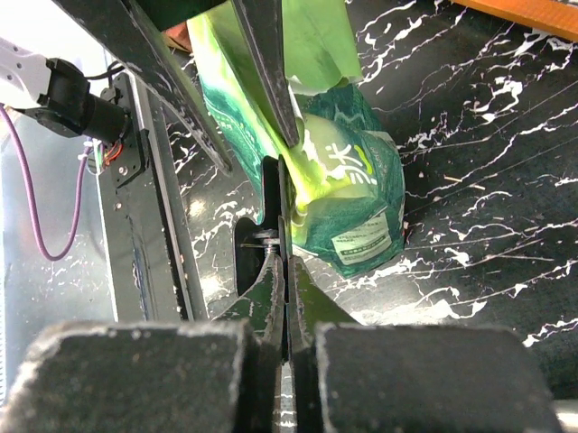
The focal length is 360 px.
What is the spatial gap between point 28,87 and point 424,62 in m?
0.451

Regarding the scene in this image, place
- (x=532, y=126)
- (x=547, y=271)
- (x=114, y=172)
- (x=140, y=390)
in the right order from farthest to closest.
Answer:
(x=114, y=172), (x=532, y=126), (x=547, y=271), (x=140, y=390)

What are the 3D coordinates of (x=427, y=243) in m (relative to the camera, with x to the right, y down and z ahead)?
(0.121, 0.020, 0.316)

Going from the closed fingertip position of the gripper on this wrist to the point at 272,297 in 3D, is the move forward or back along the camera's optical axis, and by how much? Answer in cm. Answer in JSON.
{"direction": "back", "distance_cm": 5.1}

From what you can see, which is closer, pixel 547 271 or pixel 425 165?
pixel 547 271

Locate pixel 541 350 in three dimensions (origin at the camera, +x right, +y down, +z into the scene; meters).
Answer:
(0.187, 0.098, 0.263)

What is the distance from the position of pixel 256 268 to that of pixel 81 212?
0.571 metres

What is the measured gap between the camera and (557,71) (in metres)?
0.286

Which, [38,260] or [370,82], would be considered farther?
[38,260]

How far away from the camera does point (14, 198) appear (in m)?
0.743

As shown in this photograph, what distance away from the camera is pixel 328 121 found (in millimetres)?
190

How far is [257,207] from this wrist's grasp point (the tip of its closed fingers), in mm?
272

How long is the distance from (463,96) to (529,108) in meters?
0.054

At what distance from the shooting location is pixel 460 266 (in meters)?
0.299

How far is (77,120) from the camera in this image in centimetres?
47.9

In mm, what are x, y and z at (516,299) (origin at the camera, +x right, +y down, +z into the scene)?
(176, 62, 276)

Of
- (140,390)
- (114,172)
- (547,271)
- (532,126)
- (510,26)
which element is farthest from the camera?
(114,172)

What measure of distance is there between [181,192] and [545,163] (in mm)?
414

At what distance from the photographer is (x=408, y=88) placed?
347mm

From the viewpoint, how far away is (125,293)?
1.668 ft

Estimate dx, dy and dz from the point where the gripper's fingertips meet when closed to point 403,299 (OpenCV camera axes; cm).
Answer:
(10.2, 5.2, 16.9)

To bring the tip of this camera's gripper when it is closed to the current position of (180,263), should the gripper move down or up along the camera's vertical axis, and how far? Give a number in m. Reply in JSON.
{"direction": "down", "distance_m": 0.039}

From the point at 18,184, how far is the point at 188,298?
0.561m

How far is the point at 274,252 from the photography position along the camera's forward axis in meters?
0.147

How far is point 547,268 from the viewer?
0.881ft

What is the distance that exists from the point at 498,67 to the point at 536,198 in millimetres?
122

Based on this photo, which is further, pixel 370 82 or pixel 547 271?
pixel 370 82
